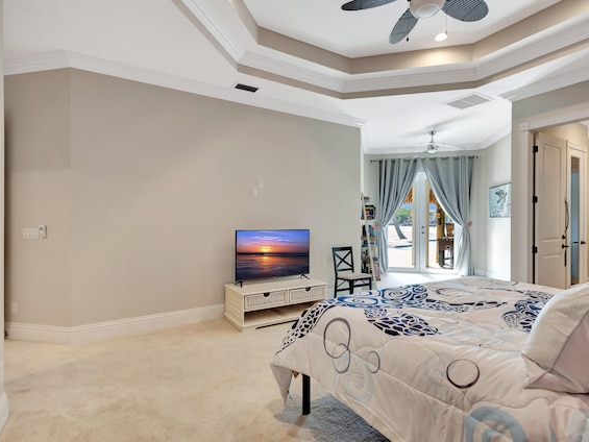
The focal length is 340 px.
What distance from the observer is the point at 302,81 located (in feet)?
13.0

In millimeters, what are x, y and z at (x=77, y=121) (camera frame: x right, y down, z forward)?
(-2039, -938, 3289)

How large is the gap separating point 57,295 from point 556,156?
223 inches

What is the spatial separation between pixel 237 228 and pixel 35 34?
2517mm

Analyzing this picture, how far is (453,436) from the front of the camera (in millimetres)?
1135

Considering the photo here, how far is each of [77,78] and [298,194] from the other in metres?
2.67

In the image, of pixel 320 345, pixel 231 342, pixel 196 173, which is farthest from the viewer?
pixel 196 173

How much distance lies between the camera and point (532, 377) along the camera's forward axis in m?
1.02

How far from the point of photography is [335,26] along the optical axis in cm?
328

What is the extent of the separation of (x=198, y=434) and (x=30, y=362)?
188 centimetres

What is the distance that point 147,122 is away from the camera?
3.62 m

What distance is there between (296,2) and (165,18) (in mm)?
1097

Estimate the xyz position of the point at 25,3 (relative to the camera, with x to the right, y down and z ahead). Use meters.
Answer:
(-1.93, -1.56, 2.52)

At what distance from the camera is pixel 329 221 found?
4.90 m

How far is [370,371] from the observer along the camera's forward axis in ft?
4.94

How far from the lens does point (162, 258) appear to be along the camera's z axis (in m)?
3.70

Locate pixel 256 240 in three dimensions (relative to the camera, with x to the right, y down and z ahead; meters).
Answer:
(-0.44, 0.23, 4.03)

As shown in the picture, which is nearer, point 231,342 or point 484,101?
point 231,342

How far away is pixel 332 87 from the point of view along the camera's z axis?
4175mm

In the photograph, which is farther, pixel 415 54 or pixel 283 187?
pixel 283 187

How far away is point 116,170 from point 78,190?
1.24 ft

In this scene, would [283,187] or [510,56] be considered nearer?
[510,56]

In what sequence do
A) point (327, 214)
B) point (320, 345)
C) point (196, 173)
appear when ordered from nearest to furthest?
1. point (320, 345)
2. point (196, 173)
3. point (327, 214)
